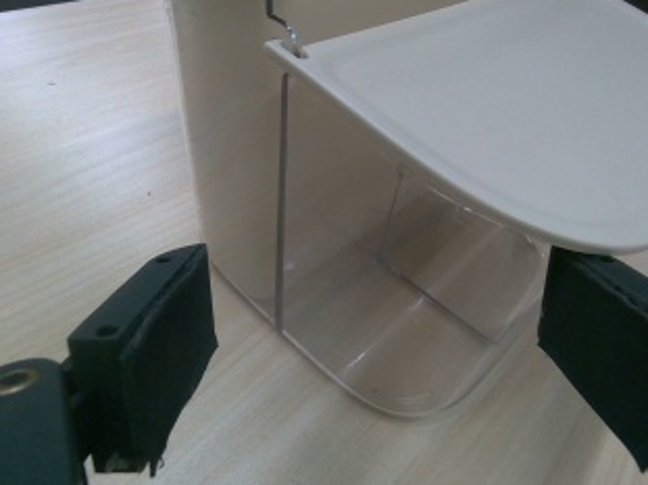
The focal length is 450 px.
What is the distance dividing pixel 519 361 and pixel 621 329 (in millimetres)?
139

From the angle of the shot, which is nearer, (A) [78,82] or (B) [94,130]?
(B) [94,130]

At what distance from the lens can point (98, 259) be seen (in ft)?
0.702

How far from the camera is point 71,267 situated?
0.685ft

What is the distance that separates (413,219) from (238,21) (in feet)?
0.512

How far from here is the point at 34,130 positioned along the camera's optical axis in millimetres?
276

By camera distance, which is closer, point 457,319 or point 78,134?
point 457,319

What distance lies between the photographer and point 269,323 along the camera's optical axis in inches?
7.86

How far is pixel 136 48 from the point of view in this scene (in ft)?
1.198

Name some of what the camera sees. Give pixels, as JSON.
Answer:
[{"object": "lid", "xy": [538, 107]}]

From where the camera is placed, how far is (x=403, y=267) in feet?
0.756

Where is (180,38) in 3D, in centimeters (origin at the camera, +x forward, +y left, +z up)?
(13.5, 4.3, 6.1)

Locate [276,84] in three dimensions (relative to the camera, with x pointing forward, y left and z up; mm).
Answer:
(114, 12, 40)

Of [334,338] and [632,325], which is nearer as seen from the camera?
[632,325]

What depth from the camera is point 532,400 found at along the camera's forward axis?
18.7cm

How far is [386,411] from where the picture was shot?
17.5 centimetres

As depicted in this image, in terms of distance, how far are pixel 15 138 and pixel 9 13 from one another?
194mm

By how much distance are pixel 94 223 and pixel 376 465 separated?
0.174m
